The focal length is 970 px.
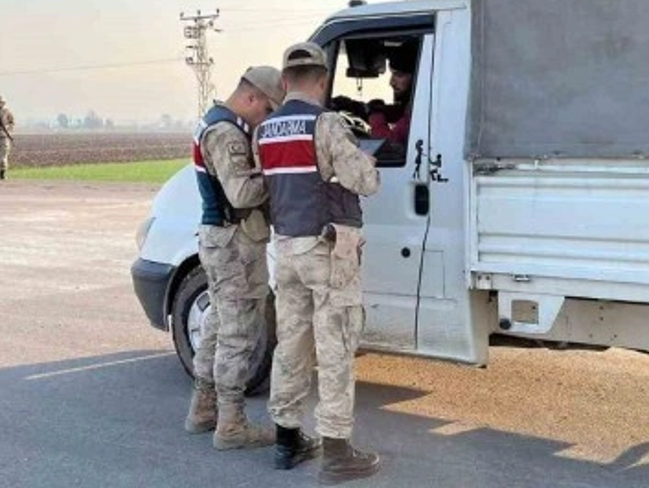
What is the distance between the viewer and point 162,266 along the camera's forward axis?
236 inches

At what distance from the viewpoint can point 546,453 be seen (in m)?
4.72

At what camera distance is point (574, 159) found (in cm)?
431

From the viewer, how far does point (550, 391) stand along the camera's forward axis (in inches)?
224

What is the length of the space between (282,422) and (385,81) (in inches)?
76.3

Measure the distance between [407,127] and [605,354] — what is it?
95.2 inches

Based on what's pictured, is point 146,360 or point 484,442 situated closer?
point 484,442

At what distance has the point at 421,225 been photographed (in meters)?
5.00

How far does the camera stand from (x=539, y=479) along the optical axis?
440 cm

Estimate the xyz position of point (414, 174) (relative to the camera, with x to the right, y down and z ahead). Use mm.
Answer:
(469, -364, 5017)

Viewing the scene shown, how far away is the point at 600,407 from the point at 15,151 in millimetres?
55688

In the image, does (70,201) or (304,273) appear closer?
(304,273)

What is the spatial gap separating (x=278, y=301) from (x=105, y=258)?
7.32 meters

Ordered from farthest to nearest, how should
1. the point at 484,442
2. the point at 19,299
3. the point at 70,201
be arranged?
1. the point at 70,201
2. the point at 19,299
3. the point at 484,442

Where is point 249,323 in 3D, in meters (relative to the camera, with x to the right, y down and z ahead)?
(-0.39, 0.41, 5.07)

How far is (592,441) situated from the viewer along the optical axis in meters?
4.88

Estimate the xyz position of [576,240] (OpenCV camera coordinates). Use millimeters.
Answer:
(1147, -16, 4358)

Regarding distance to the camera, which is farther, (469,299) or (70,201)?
(70,201)

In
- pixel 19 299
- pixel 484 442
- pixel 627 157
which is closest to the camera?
pixel 627 157

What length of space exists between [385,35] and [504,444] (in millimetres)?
2237

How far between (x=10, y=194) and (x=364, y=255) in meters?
17.1

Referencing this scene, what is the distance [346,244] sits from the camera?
4.40 m

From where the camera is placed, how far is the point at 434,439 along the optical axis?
16.5 feet
